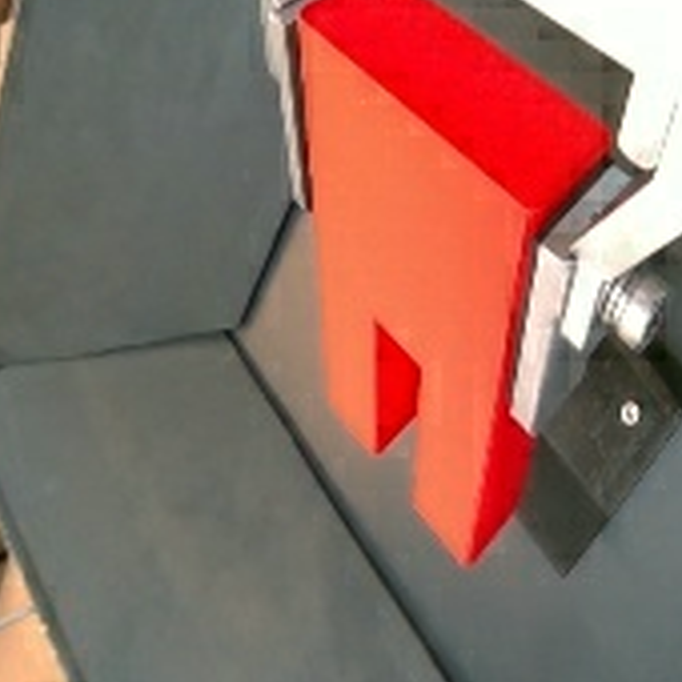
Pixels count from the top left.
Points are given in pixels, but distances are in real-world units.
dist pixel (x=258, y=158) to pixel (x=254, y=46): 6.0 centimeters
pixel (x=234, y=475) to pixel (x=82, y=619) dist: 13.4 centimeters
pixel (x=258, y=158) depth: 48.7 centimeters
